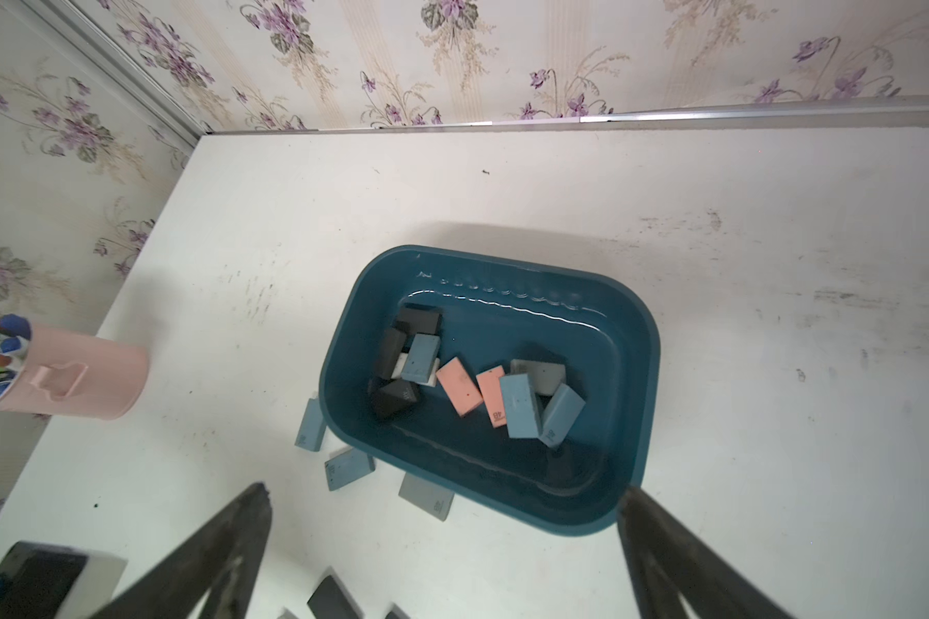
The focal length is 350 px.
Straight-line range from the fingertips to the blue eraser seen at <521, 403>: 181 mm.
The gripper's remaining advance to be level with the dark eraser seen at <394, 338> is 221 mm.
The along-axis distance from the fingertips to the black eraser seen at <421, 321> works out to 239 mm.
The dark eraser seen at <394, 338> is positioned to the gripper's left.
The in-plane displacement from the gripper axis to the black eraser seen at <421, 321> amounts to 18 mm to the left and 76 mm down.
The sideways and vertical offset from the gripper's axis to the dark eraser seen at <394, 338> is 43 mm to the left and 85 mm down.
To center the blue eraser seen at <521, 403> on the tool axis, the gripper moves 63 mm to the right and 90 mm down.
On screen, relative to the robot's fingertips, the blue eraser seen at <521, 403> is higher.
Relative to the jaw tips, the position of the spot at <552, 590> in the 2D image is lower.
